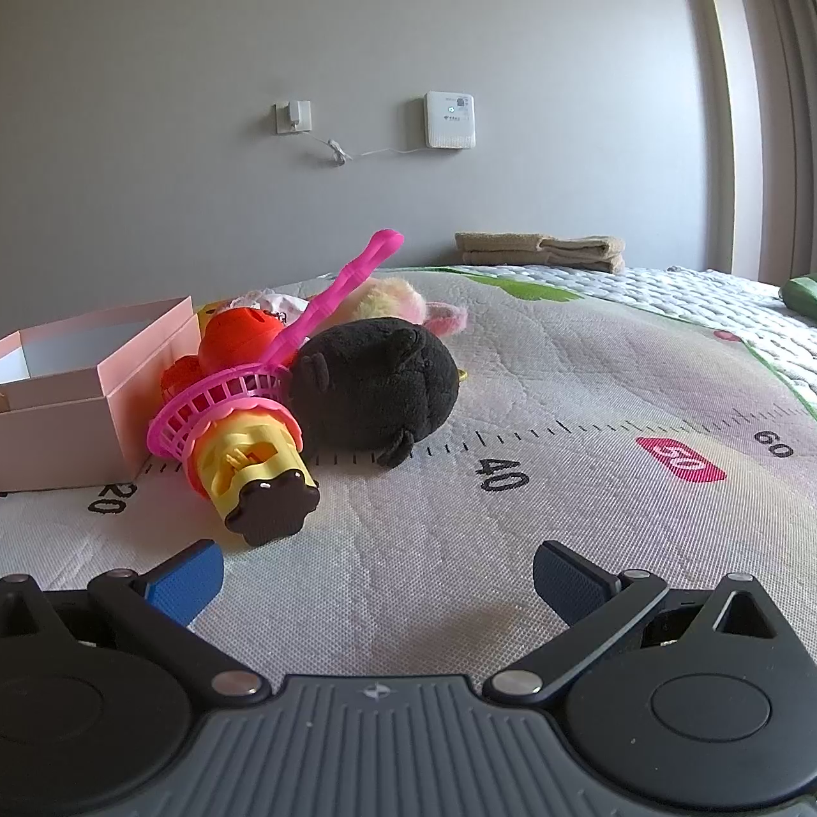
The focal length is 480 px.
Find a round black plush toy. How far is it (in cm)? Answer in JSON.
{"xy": [371, 384], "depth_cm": 23.1}
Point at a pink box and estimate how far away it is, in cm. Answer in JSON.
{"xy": [55, 404], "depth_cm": 21.4}
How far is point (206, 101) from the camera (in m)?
0.89
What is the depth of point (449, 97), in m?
0.99
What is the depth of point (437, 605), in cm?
16.0
